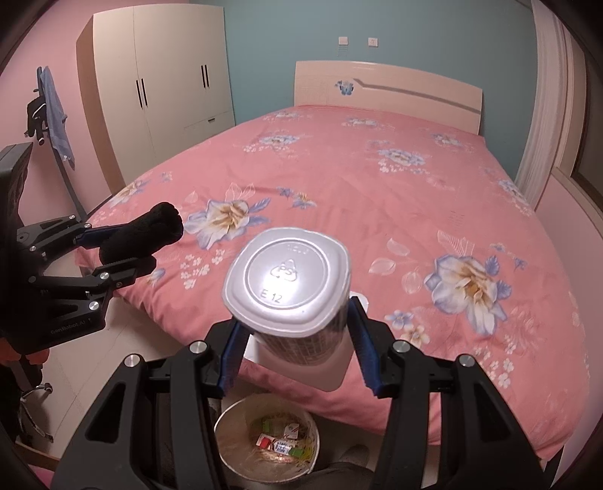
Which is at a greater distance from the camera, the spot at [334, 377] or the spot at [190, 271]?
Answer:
The spot at [190, 271] lies farther out.
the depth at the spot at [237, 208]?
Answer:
It's roughly 616 mm from the lens.
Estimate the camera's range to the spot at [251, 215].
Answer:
586 mm or so.
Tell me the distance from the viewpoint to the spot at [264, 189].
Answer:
Its depth is about 668 mm.
